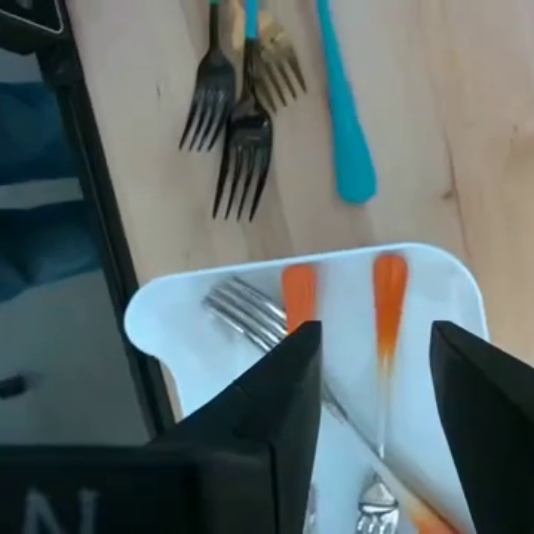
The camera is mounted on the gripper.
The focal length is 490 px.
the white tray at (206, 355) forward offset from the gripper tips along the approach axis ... 12 cm
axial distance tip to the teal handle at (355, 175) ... 15 cm
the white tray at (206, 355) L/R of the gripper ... left
